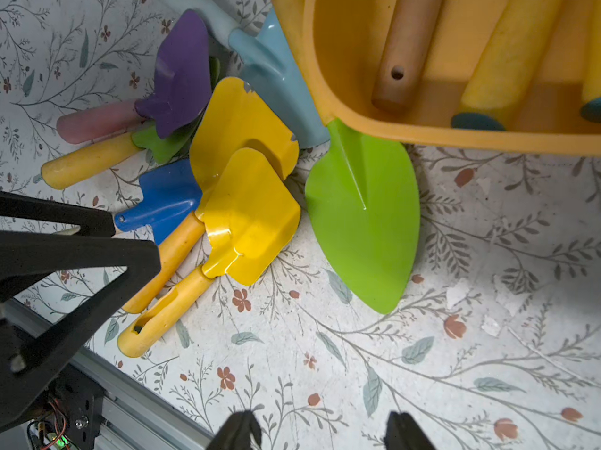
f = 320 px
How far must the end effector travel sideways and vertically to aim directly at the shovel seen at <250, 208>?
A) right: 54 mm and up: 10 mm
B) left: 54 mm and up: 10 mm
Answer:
B
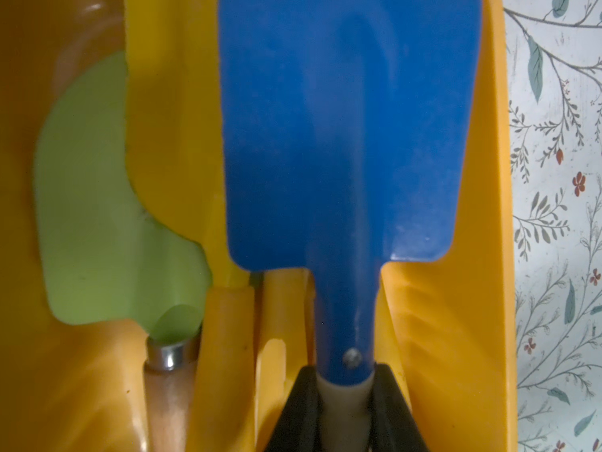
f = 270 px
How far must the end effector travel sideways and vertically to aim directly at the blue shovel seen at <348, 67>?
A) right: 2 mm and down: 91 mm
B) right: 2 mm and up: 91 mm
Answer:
B
